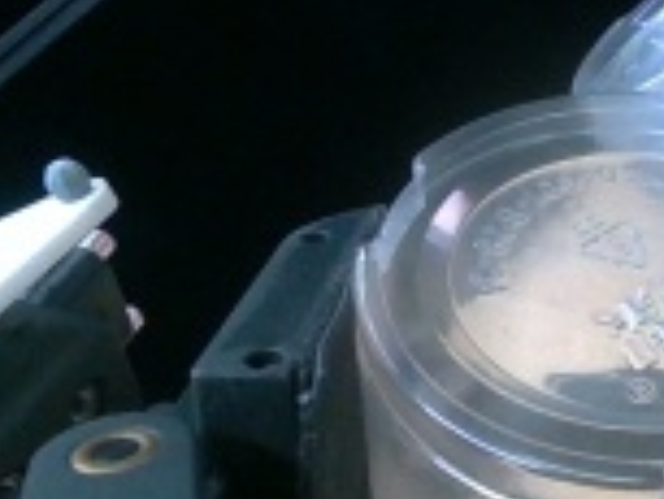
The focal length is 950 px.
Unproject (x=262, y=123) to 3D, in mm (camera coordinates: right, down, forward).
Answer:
(-81, -159, 1228)

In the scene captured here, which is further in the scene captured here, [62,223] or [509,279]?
[62,223]

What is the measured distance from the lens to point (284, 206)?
125.2 centimetres

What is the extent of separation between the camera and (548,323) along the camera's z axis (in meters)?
0.082

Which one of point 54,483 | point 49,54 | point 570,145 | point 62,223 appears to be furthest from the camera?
point 49,54

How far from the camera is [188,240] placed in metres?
1.220

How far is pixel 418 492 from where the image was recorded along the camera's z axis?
0.267 ft

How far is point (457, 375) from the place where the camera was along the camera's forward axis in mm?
79

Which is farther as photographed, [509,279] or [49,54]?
[49,54]

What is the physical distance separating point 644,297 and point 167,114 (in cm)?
113.5

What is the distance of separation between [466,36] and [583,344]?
127.4 cm

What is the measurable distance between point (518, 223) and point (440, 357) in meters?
0.017

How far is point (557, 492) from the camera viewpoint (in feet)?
0.236

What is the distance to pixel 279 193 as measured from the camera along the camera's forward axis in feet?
4.097

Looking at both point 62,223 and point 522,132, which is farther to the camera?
point 62,223

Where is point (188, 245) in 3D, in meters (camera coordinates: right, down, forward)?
(-0.169, -0.006, 1.221)

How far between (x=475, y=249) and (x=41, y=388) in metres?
0.093

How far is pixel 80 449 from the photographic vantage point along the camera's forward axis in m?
0.074

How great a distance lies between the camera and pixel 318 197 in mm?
1265

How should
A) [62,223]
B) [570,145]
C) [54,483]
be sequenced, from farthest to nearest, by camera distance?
[62,223] → [570,145] → [54,483]

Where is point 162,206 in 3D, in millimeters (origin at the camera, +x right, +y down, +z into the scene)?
(-196, -53, 1201)
